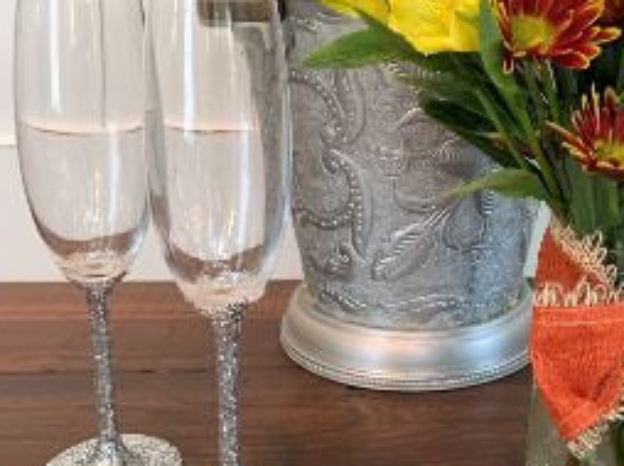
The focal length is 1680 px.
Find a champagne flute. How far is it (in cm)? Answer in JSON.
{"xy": [89, 197], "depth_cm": 74.0}
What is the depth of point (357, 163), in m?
0.819
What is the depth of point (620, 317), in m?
0.654
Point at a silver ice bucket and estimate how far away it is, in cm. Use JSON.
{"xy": [389, 221], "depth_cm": 82.5}
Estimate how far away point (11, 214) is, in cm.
98.1
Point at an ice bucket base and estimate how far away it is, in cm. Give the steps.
Position in the image: (404, 349)
Endpoints: (281, 344), (526, 354)
Span in pixels = sqrt((526 - 281)**2 + (354 - 344)**2) = 245 px
Actual span ~ 12.3 cm
Depth = focal length * actual span / span in pixels = 1680 * 12.3 / 245 = 84.3 cm
